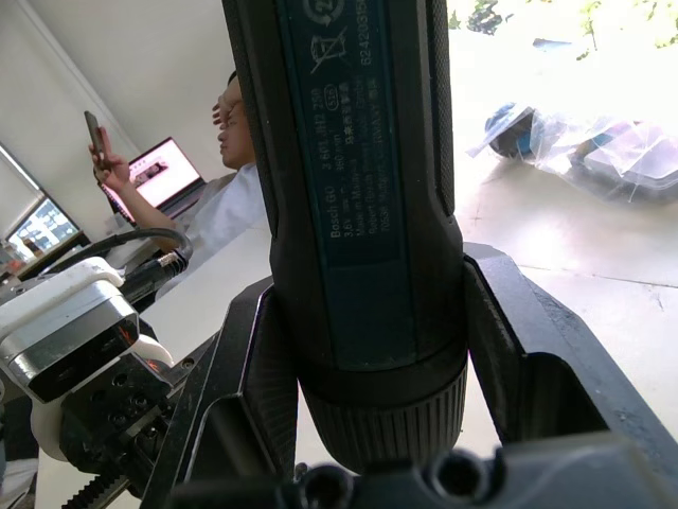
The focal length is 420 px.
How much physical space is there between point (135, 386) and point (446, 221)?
0.164m

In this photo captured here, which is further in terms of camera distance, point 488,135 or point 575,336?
point 488,135

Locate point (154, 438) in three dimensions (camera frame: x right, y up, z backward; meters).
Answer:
(-0.081, -0.082, -0.180)

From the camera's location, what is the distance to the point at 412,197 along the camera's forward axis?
66 millimetres

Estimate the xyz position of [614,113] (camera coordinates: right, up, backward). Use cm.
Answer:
(19.2, 9.5, -28.5)

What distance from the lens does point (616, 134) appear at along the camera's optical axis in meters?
0.290

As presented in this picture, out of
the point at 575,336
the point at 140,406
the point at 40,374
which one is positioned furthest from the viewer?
the point at 140,406

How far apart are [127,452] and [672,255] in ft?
1.050

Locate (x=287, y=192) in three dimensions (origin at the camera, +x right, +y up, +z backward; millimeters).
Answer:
(-9, 10, -68)

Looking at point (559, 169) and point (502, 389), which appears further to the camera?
point (559, 169)

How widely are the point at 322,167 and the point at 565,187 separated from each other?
1.200 ft

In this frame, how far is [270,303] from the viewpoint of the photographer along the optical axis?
0.079 metres

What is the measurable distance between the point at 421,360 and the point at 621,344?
0.658ft

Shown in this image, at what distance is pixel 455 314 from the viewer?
78 mm

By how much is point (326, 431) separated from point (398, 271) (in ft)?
0.142

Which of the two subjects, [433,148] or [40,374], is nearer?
[433,148]

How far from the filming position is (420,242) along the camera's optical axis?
69mm

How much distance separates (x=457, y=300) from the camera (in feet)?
0.255

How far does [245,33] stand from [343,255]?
0.037 meters

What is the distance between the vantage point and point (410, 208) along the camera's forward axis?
6.6cm

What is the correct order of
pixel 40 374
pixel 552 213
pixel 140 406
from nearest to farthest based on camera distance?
pixel 40 374 → pixel 140 406 → pixel 552 213

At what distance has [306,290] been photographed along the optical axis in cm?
7.4

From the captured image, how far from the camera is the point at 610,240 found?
0.288 meters
